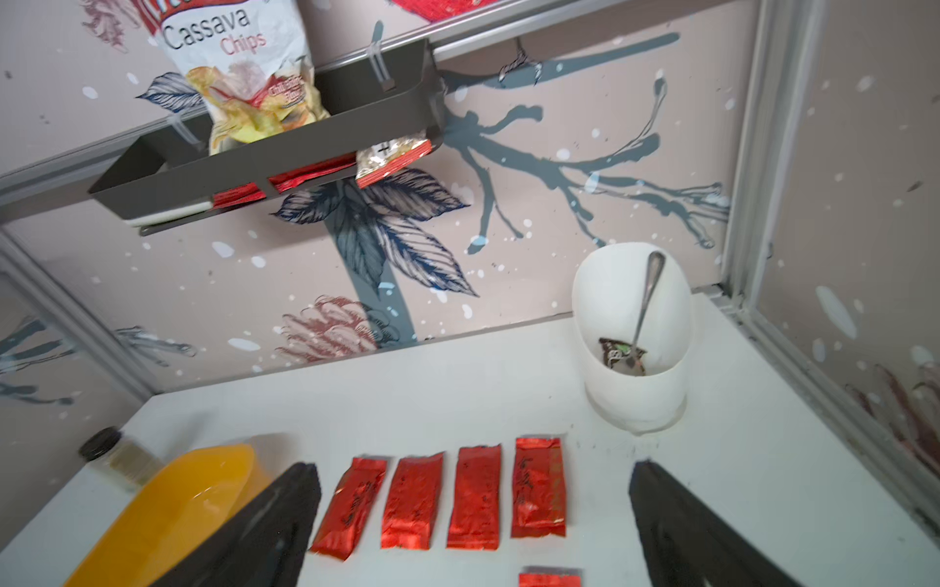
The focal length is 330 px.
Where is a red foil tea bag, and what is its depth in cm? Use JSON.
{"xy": [409, 518], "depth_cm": 35.7}
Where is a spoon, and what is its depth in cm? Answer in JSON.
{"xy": [657, 259], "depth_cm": 35.9}
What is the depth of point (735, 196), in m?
0.493
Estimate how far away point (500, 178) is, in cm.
52.8
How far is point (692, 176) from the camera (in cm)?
51.7
